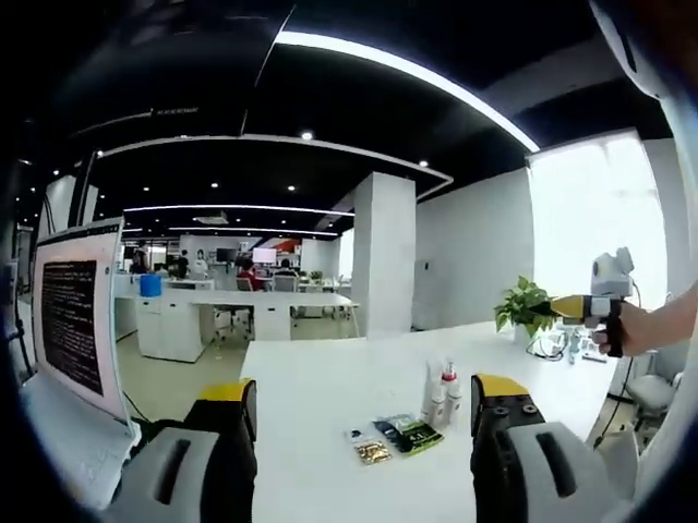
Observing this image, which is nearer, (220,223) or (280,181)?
(280,181)

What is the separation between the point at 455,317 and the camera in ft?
10.526

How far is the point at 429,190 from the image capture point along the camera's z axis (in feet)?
12.007

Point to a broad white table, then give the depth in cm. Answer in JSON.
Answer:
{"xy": [327, 380], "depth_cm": 72.6}

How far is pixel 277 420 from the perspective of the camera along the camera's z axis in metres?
0.469

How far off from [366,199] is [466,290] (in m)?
1.923

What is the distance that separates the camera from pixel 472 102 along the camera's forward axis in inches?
51.06

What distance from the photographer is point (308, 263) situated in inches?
216.46

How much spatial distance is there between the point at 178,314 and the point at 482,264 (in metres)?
3.846

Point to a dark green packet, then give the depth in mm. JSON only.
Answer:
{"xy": [408, 433], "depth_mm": 437}

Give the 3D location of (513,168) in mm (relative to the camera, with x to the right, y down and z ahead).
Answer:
(1986, -1396, 2271)

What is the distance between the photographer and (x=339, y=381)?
72.2cm

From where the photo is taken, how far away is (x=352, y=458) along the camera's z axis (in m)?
0.359

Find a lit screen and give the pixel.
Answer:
(74,327)

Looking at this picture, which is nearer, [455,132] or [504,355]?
[504,355]

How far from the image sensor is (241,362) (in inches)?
91.36

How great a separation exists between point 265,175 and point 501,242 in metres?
3.875

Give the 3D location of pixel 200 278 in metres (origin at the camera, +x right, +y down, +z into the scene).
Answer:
(-3.872, 0.067, 4.595)

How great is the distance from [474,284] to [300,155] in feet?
10.266

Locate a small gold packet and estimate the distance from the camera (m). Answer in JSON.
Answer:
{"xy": [371, 450], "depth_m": 0.383}

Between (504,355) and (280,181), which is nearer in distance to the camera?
(504,355)
